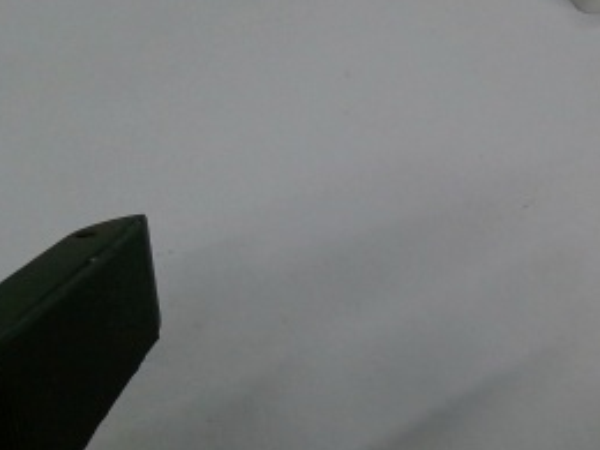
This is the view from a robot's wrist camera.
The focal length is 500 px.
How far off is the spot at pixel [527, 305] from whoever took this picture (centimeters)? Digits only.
12.8
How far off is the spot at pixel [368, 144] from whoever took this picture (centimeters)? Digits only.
15.9
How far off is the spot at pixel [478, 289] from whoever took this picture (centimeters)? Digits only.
13.0
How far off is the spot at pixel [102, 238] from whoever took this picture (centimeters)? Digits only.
8.1
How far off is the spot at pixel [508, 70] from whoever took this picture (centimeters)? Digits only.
18.3
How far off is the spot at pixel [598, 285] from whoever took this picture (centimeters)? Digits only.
13.2
